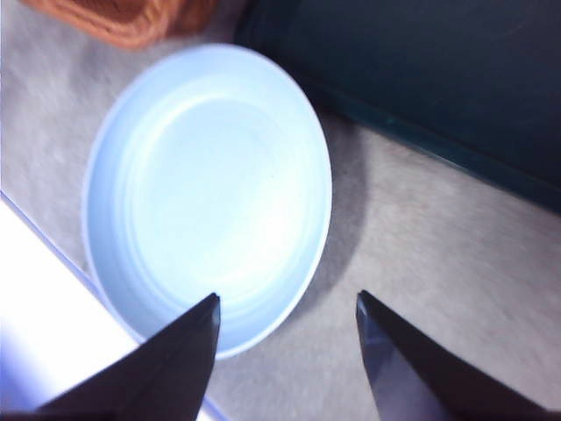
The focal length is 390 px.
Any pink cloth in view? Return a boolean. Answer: false
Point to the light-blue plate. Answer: [211, 184]
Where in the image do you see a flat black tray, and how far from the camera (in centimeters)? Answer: [421, 71], 21.5 cm
